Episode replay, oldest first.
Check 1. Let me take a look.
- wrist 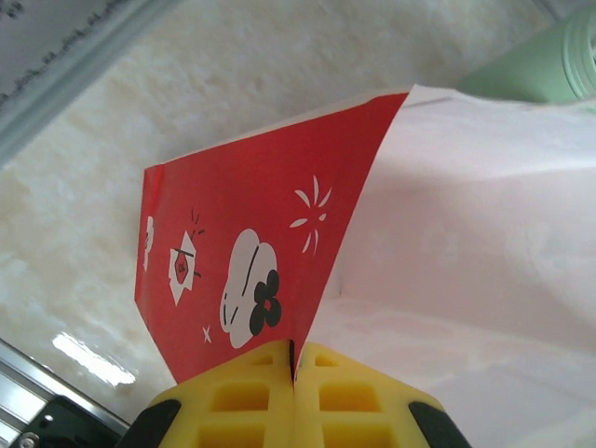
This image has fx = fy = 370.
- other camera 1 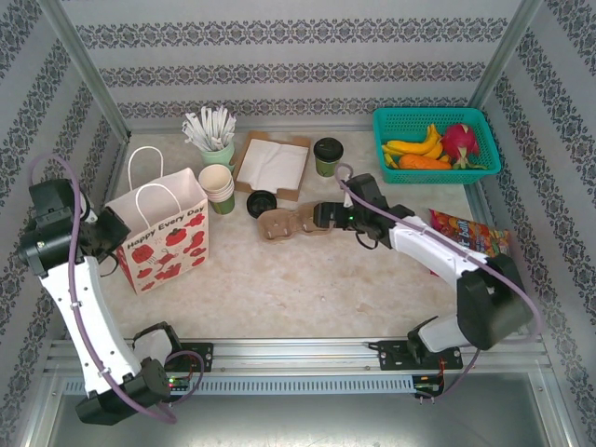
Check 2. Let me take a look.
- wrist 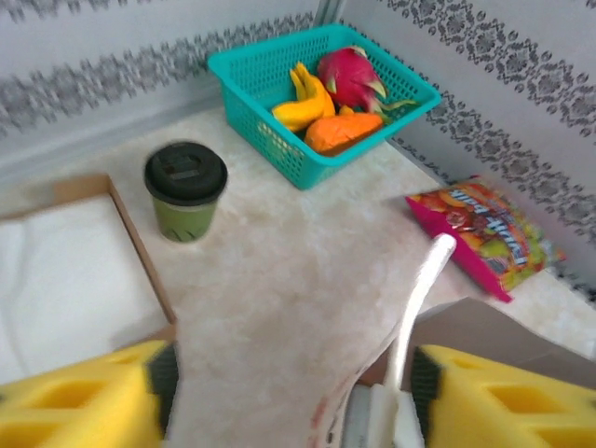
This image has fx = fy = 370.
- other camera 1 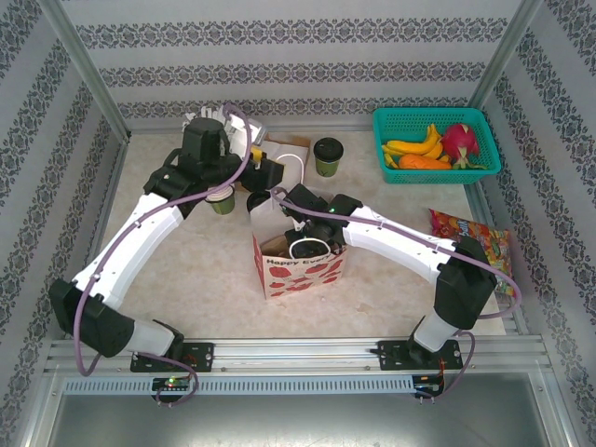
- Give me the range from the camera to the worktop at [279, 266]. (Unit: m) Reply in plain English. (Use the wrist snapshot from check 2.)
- The distance from the camera to the worktop at [279, 266] is 0.489 m.
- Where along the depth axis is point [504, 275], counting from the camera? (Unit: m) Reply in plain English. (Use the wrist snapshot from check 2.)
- Relative to the camera, point [504, 275] sits at a depth of 0.516 m.
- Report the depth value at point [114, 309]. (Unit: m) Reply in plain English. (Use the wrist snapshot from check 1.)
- Seen from the camera, point [114, 309] lies at a depth of 0.334 m.
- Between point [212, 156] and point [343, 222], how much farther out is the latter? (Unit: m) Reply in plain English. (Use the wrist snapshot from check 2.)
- Measured from the camera, point [343, 222] sits behind point [212, 156] by 0.159 m.
